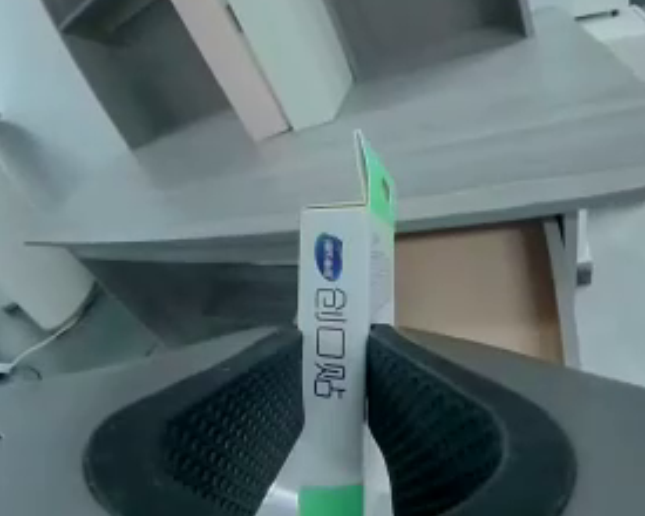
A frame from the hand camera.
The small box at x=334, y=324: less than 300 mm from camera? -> yes
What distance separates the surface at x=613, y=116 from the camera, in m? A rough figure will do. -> 0.20 m
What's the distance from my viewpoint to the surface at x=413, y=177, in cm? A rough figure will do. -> 26 cm
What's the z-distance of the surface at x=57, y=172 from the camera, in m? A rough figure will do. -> 1.26 m
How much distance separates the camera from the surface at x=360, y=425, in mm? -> 118 mm
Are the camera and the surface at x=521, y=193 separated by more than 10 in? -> no
